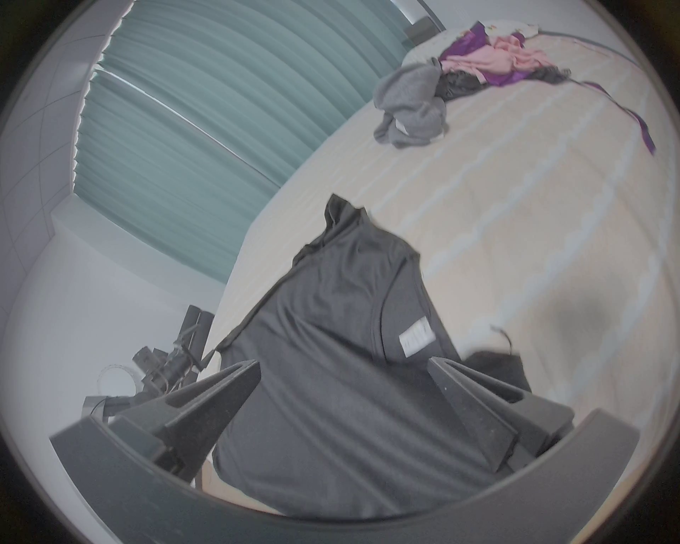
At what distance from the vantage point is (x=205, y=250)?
192.6 cm

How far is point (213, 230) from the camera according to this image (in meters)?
1.754

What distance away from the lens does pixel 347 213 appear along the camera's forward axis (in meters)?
0.286

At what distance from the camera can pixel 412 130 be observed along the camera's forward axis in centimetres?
26.1

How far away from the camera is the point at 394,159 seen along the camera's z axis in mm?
316

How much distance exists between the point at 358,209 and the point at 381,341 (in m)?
0.195

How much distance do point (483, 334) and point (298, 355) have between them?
8.82 inches

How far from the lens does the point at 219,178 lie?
135.9 centimetres

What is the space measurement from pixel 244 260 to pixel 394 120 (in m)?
0.861

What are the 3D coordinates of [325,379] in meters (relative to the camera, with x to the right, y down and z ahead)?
(-0.016, 0.124, 0.194)

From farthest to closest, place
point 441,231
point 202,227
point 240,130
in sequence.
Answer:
1. point 202,227
2. point 240,130
3. point 441,231

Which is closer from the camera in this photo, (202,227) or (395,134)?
(395,134)

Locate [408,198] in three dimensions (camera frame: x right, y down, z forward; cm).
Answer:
(9.8, -10.4, 24.1)

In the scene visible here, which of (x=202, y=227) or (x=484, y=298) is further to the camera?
(x=202, y=227)

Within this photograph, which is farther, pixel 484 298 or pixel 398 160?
pixel 398 160

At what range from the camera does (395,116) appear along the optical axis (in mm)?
282

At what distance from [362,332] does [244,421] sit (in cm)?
30.5

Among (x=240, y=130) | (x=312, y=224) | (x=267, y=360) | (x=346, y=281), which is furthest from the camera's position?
(x=240, y=130)

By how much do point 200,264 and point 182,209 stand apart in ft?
2.694

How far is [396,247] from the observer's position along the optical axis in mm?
206

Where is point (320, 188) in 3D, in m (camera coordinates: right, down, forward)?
(-0.057, -0.255, 0.532)

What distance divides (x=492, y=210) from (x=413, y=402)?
0.195 meters

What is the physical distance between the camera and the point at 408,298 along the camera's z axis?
0.170 metres
